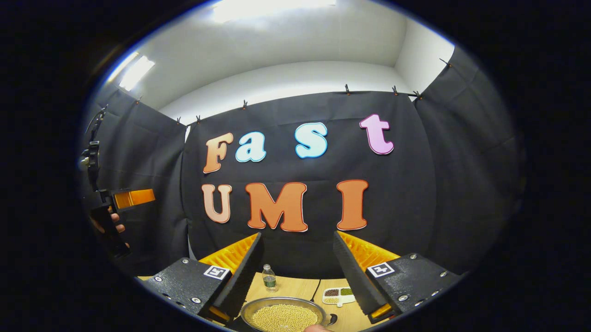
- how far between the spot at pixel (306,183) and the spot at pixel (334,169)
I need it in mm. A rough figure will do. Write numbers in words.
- One hundred fifty-nine millimetres.
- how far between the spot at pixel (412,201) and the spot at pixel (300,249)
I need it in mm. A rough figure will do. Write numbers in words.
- Six hundred seventy-three millimetres.
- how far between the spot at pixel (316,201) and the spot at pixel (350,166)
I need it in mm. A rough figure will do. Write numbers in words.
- Two hundred fifty-five millimetres.
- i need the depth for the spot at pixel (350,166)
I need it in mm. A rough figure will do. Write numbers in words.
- Six hundred ninety-seven millimetres.
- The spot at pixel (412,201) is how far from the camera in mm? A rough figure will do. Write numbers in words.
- Five hundred ninety-six millimetres.
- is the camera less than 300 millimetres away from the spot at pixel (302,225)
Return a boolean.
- False
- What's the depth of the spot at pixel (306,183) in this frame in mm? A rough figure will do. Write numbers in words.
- Seven hundred twenty millimetres.
